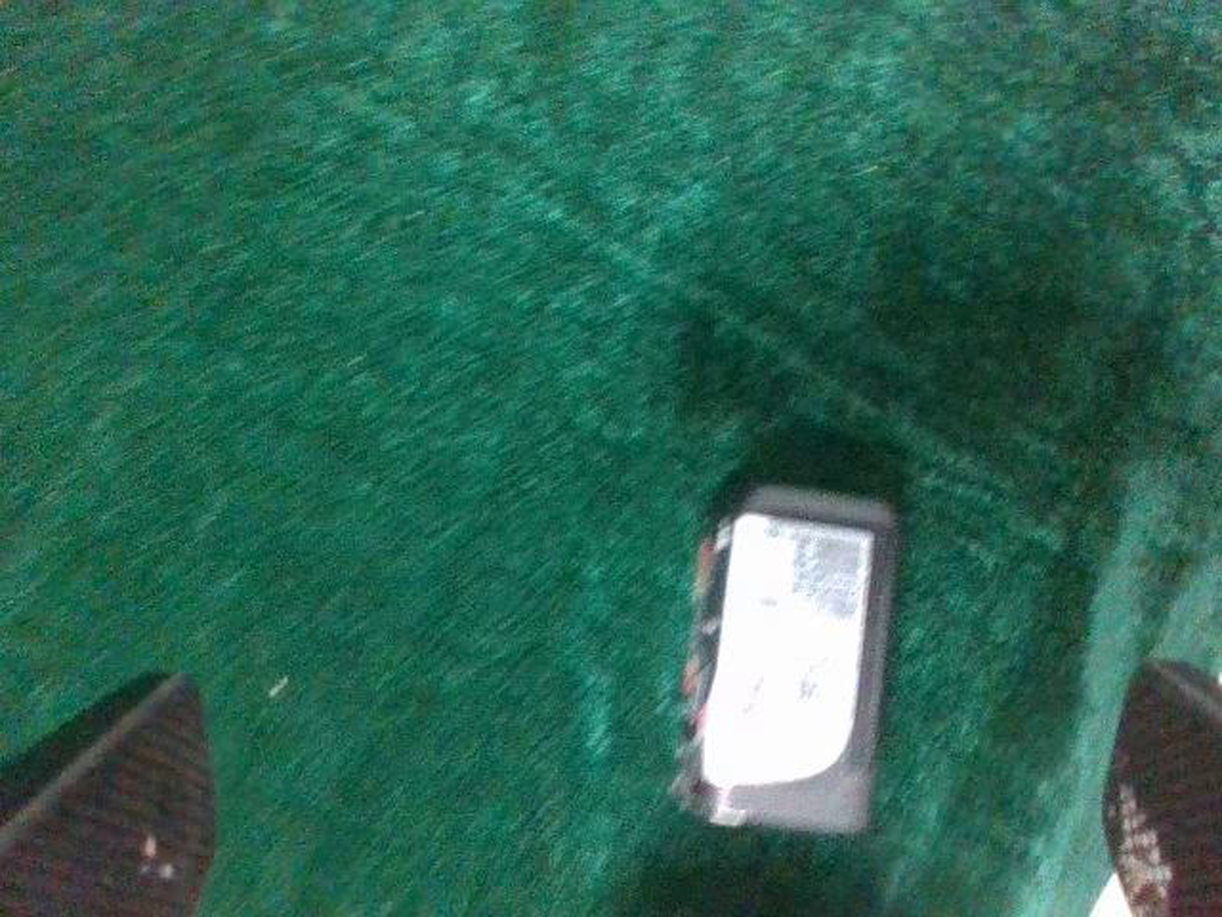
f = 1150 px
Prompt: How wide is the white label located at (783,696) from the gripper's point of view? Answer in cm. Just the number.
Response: 3.4

